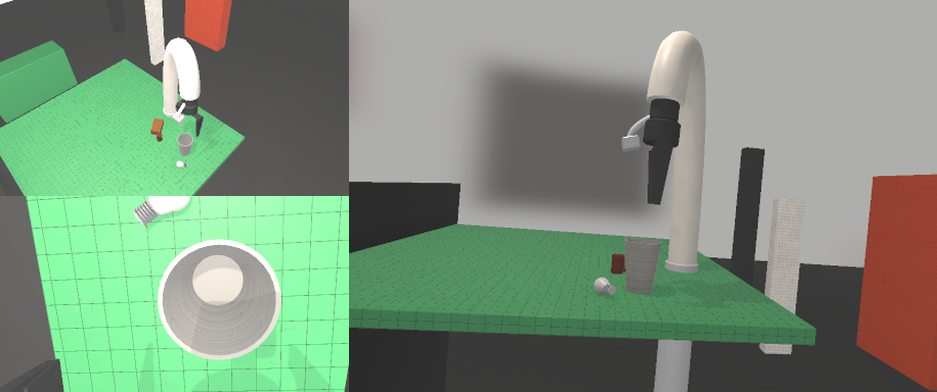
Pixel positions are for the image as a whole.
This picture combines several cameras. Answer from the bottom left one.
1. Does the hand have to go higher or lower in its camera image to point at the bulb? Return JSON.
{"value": "up"}
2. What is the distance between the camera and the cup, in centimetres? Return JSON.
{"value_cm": 28.0}
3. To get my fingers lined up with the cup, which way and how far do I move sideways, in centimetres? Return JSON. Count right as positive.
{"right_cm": 1.4}
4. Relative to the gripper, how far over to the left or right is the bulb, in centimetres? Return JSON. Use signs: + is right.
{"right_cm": -3.1}
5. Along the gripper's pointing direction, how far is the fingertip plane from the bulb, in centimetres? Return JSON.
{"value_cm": 15.3}
